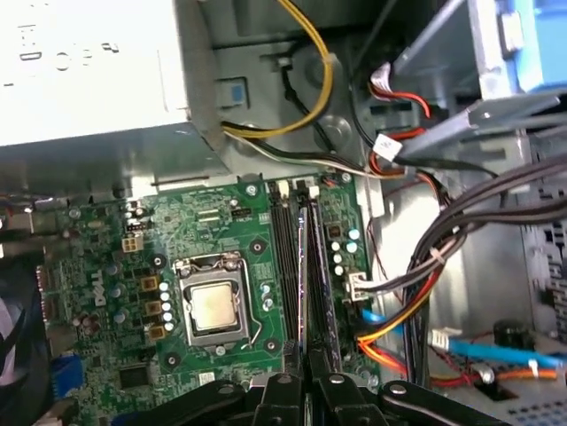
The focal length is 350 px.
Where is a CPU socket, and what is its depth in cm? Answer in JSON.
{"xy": [213, 280], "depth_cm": 26.0}
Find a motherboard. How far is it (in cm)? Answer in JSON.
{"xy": [174, 288], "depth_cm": 26.2}
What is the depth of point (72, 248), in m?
0.261
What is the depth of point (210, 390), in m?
0.102
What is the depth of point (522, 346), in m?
0.246
